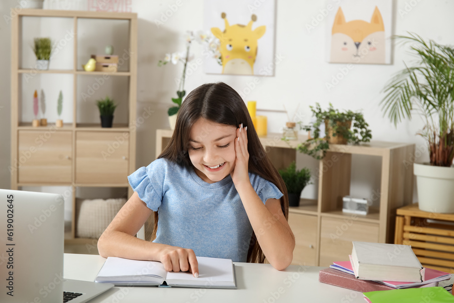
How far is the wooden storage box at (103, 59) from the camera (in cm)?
327.9
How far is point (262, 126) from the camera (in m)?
2.928
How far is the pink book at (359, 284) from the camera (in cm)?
115.4
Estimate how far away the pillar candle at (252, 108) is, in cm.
295.7
